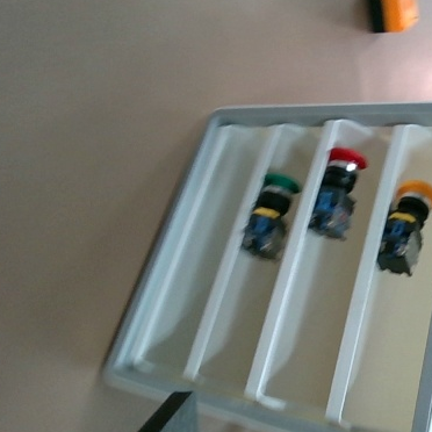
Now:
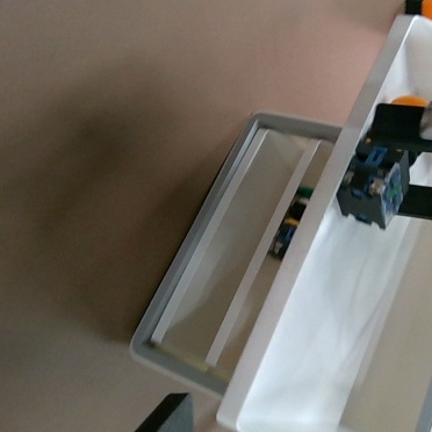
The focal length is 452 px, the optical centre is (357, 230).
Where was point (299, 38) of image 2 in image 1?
[252, 32]
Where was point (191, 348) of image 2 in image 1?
[175, 362]
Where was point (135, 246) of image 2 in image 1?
[97, 259]
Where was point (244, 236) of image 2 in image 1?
[217, 236]
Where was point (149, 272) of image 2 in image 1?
[119, 287]
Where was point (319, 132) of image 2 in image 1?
[282, 117]
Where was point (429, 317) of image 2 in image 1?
[419, 284]
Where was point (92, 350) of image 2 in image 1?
[64, 376]
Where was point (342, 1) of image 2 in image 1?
out of view
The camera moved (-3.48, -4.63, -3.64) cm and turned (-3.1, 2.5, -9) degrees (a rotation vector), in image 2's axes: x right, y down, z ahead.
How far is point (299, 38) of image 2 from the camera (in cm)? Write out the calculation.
In image 1: (252, 32)
Lens distortion: small
With the camera's turn undone = (252, 32) rotated by (3.1, -2.5, 9) degrees = (264, -16)
Parallax in y = -16 - 38 = -54 px
Pixels from centre = -16 - 230 = -246 px
Depth = (focal length · move down - pixels from centre · move ahead) / parallax = (452 · (-4.63) - (-246) · (-3.64)) / (-54) = (-2092.76 - 895.44) / (-54) = -2988.2 / (-54) = 55.3 cm
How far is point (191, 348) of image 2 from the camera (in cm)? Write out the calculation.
In image 1: (175, 362)
Lens distortion: small
With the camera's turn undone = (175, 362) rotated by (3.1, -2.5, 9) degrees = (137, 307)
Parallax in x = 137 - 191 = -54 px
Pixels from centre = 137 - 357 = -220 px
Depth = (focal length · move right - pixels from centre · move ahead) / parallax = (452 · (-3.48) - (-220) · (-3.64)) / (-54) = (-1572.96 - 800.8) / (-54) = -2373.76 / (-54) = 44.0 cm
